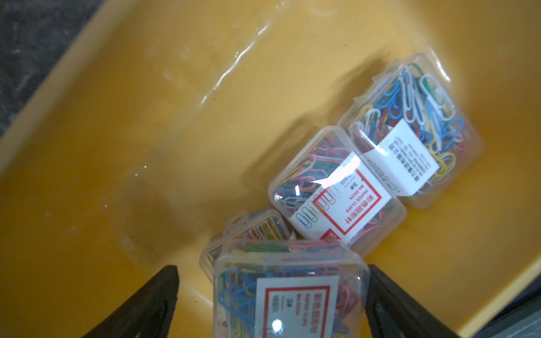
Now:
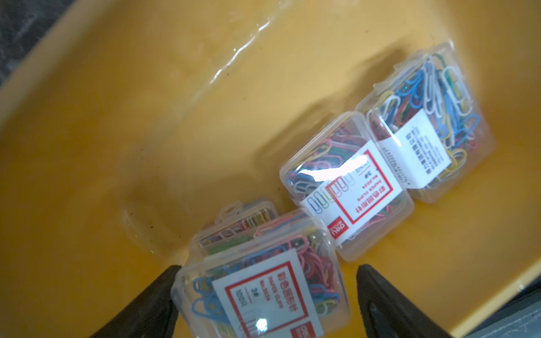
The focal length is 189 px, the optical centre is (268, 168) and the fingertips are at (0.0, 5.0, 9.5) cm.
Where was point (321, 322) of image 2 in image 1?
out of view
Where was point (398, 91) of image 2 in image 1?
[376, 104]
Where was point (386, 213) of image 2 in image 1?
[379, 220]
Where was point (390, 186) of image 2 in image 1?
[378, 195]
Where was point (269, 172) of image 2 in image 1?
[258, 189]
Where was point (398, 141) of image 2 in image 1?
[382, 151]
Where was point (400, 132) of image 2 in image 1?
[383, 143]
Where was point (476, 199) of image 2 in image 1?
[468, 202]
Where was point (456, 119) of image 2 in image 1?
[440, 124]
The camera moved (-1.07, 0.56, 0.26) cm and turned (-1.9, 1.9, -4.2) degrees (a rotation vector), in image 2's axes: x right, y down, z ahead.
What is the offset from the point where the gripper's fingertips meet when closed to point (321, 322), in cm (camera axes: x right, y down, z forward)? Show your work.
In image 1: out of view, so can't triangulate
Depth ≈ 8.0 cm
Right of the camera ≈ 2.3 cm
Down from the camera ≈ 6.1 cm
From the fingertips = (right, down, depth) − fingertips = (2.3, 6.1, 8.0) − (0.0, 5.0, 9.5) = (2.3, 1.1, -1.5) cm
Between the fingers? maybe
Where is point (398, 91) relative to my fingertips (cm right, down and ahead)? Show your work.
In image 1: (376, 104)
Lens distortion: small
Without the rotation = (376, 104) rotated by (1.9, -1.9, 4.2) degrees = (374, 106)
Shift in x = 374 − 398 = -24 px
Pixels from centre = 374 − 268 = 106 px
Depth = (focal length × move right − pixels from centre × move ahead) ÷ shift = (189 × (-1.07) − 106 × 0.26) ÷ (-24) = (-202.23 − 27.56) ÷ (-24) = -229.79 ÷ (-24) = 9.6 cm
Right of the camera ≈ 6.6 cm
Down from the camera ≈ -3.6 cm
From the fingertips = (right, down, depth) − fingertips = (6.6, -3.6, 9.6) − (0.0, 5.0, 9.5) = (6.6, -8.6, 0.1) cm
Between the fingers? no
